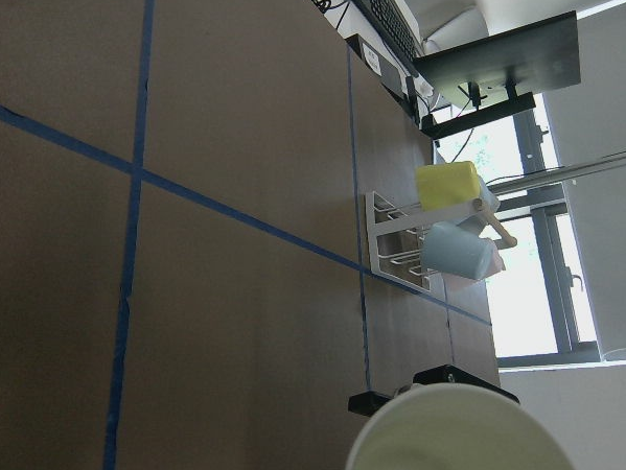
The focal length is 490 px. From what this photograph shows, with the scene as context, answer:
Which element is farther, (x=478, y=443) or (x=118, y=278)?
(x=118, y=278)

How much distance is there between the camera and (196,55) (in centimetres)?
47.8

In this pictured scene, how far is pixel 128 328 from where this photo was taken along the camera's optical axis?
1.145 feet

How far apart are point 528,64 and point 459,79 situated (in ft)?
0.498

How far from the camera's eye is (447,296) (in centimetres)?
104.9

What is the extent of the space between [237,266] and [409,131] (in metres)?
0.682

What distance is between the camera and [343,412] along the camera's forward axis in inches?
22.83

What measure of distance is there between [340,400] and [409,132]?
0.641 metres

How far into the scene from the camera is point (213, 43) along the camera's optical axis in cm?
50.5

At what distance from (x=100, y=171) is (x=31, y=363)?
0.465 ft

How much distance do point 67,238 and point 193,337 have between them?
0.430ft

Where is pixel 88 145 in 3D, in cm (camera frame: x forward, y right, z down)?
(35.2, -16.3, -6.5)

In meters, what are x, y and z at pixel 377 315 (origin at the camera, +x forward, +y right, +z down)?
(0.719, 0.096, 0.120)

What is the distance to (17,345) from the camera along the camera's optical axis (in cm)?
28.2

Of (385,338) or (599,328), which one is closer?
(385,338)

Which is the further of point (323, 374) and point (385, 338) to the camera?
point (385, 338)

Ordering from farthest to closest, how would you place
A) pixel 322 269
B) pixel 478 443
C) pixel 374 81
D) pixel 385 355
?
pixel 374 81, pixel 385 355, pixel 322 269, pixel 478 443

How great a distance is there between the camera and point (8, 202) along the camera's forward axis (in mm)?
295

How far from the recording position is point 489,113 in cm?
122.0

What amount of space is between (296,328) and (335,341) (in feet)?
0.286

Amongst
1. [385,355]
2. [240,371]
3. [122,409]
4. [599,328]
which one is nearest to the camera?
[122,409]

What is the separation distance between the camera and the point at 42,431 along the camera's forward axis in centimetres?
28.4

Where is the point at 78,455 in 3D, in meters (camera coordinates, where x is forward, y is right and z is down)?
(0.299, -0.146, 0.138)
